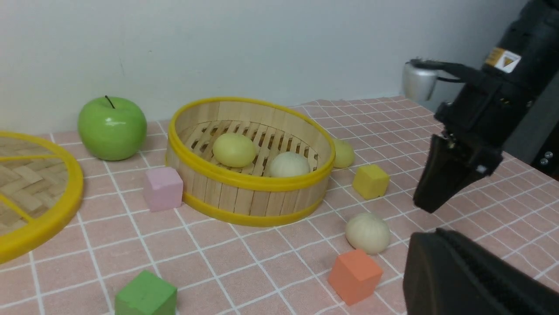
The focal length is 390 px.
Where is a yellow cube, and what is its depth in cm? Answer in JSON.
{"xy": [371, 180], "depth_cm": 54.7}
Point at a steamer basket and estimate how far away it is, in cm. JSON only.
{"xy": [245, 198], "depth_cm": 43.5}
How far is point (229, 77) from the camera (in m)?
0.632
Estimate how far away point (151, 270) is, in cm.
36.6
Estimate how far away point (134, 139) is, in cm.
47.7
